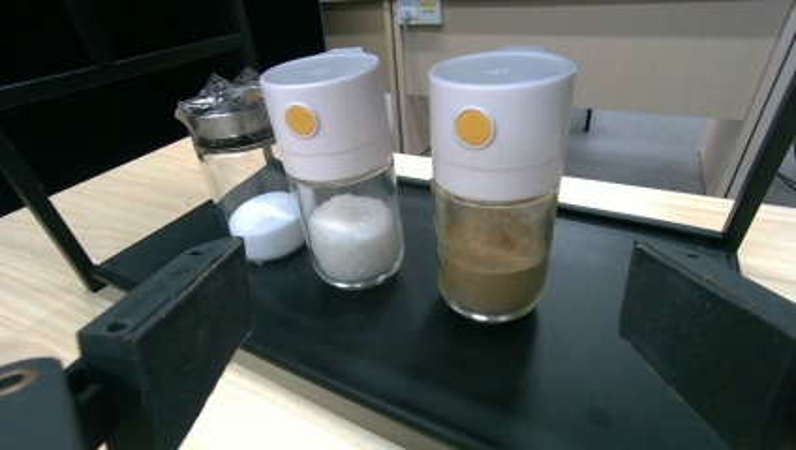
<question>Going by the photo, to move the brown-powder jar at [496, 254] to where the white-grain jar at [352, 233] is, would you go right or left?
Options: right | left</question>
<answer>left</answer>
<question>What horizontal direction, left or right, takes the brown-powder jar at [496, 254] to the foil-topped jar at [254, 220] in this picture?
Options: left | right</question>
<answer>left</answer>
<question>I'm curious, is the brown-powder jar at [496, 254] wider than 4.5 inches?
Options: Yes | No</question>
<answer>No</answer>
